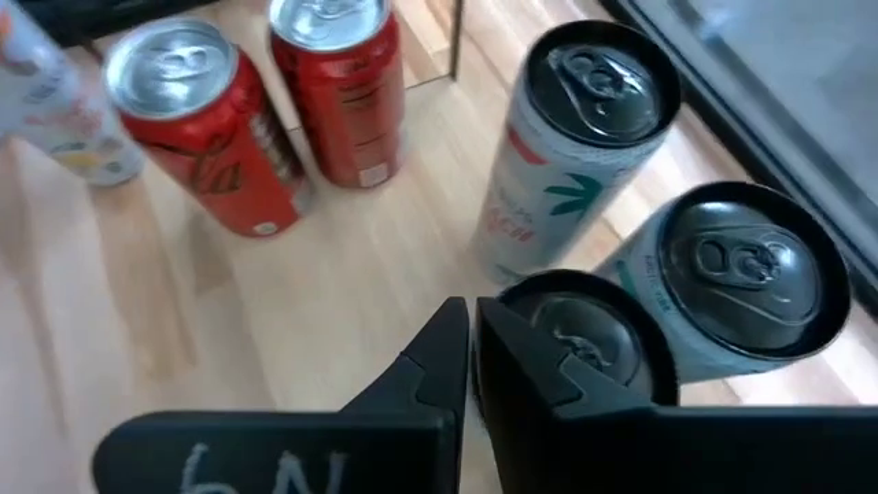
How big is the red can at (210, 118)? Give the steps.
Actual size ≈ 12.4 cm
Endpoints: (132, 31), (298, 216)
Apparent size = √((298 − 132)² + (216 − 31)²) = 249 px
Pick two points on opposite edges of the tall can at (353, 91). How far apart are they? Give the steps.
Actual size ≈ 5.8 cm
Endpoints: (291, 95), (403, 89)
Apparent size = √((403 − 291)² + (95 − 89)²) = 112 px
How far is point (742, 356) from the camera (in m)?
0.118
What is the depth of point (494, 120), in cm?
33.6
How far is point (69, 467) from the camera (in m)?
0.278
